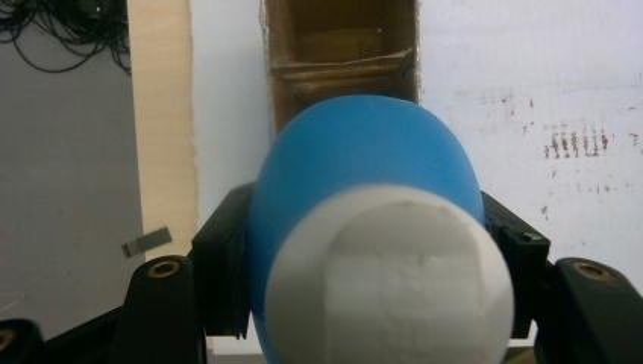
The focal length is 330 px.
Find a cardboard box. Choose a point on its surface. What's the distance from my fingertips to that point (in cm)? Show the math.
Where the fingertips would meet: pixel (350, 204), depth ≈ 11.4 cm
Cardboard box: pixel (340, 43), depth ≈ 38.6 cm
Forward = object depth − fingertip depth = 38.6 − 11.4 = 27.2 cm
Right of the fingertips ≈ 1.2 cm
Down from the fingertips ≈ -17.1 cm
Distance = √(forward² + right² + down²) = √(27.2² + 1.2² + (-17.1)²) = 32.2 cm
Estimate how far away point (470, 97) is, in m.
0.385
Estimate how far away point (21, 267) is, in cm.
113.4
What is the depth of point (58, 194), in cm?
111.5
